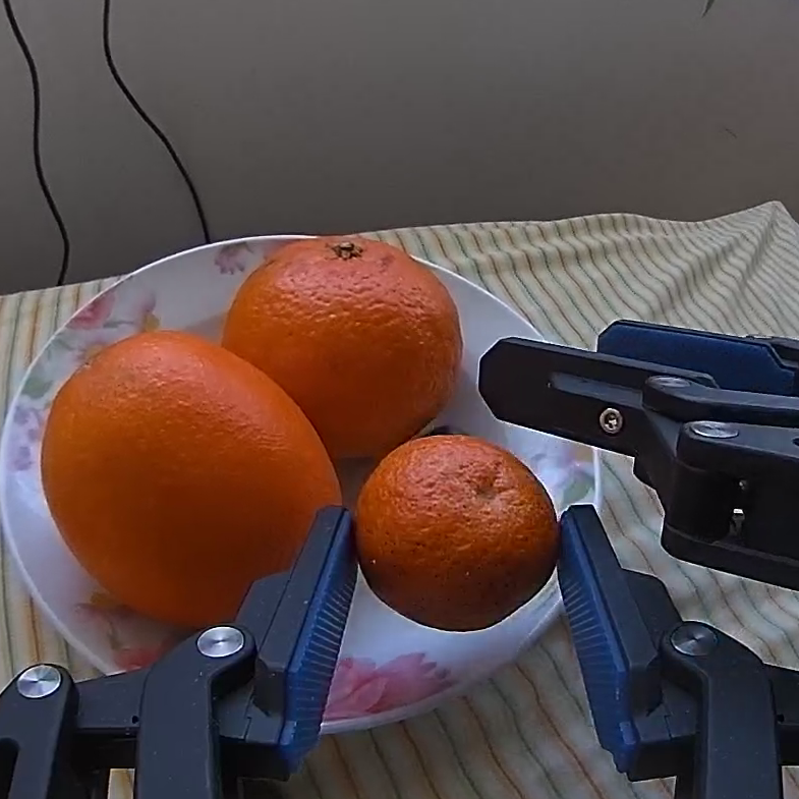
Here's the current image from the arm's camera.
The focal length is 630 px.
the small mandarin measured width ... 3.6 cm
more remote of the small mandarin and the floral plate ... the floral plate
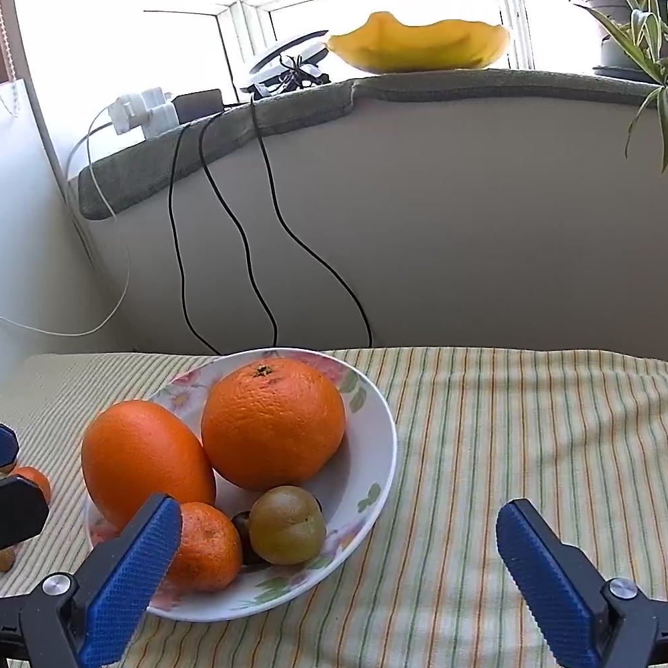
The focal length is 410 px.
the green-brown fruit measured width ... 3.1 cm
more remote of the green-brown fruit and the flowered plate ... the flowered plate
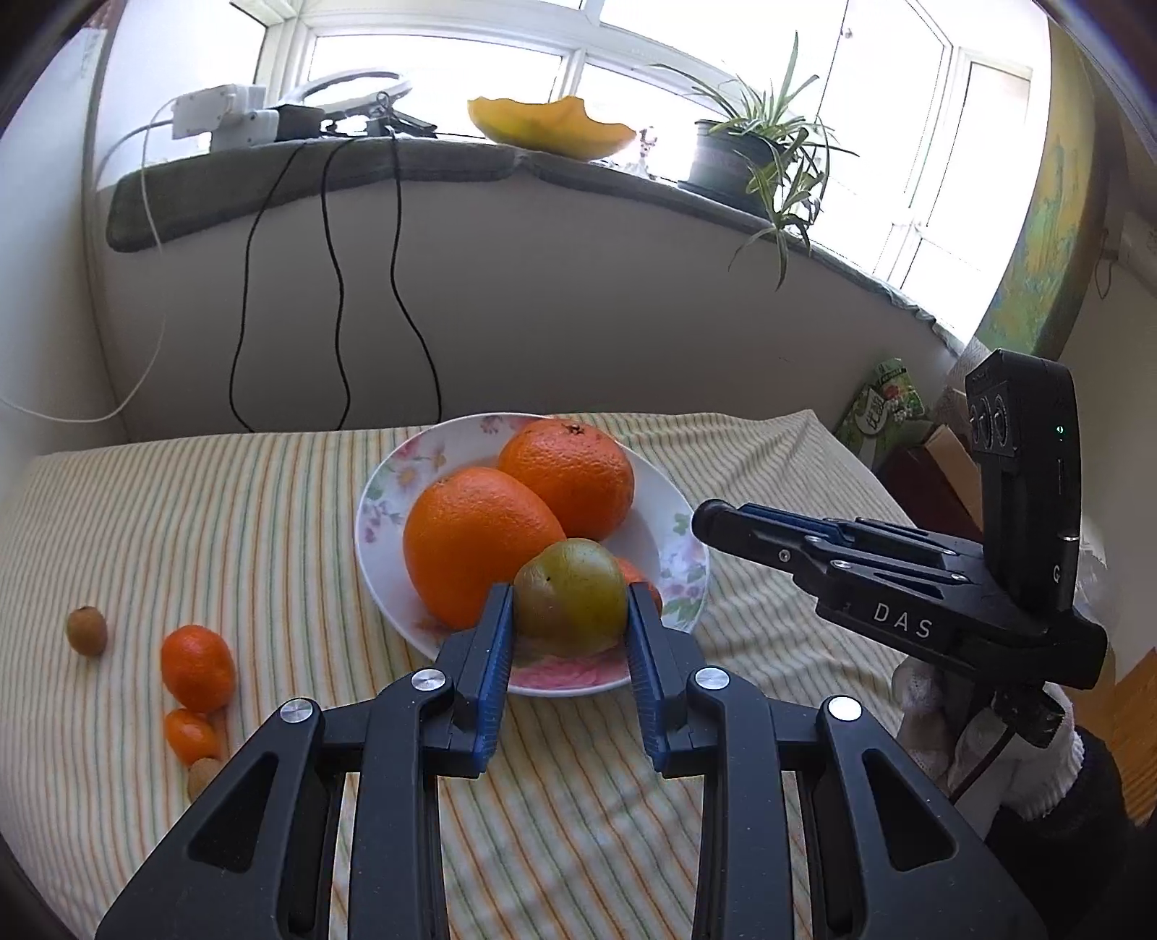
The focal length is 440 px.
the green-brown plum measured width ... 2.8 cm
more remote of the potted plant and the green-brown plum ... the potted plant
